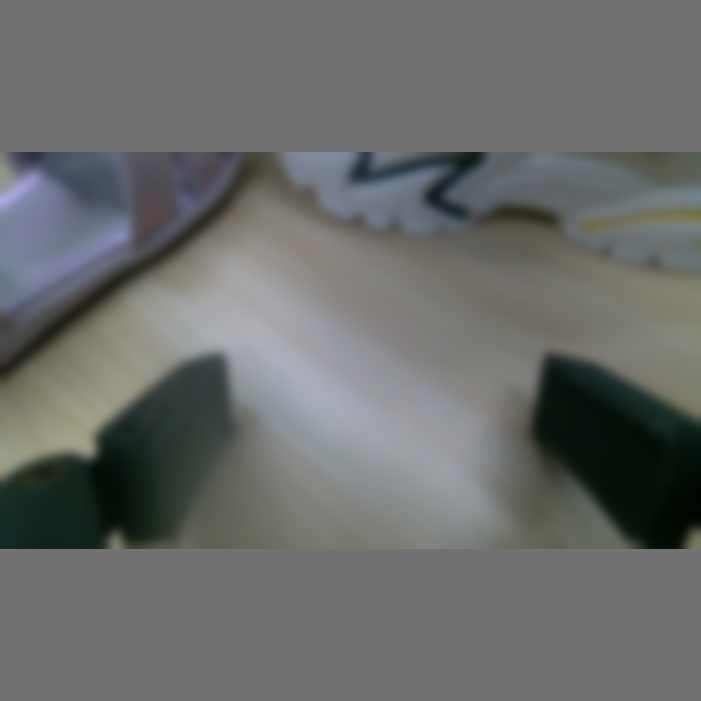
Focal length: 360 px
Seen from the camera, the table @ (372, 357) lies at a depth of 110 millimetres.
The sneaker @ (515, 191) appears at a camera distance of 121 millimetres.
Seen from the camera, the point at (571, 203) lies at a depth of 122 millimetres.
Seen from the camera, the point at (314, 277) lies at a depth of 125 millimetres.
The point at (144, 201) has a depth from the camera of 111 millimetres.
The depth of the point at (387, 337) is 114 millimetres.
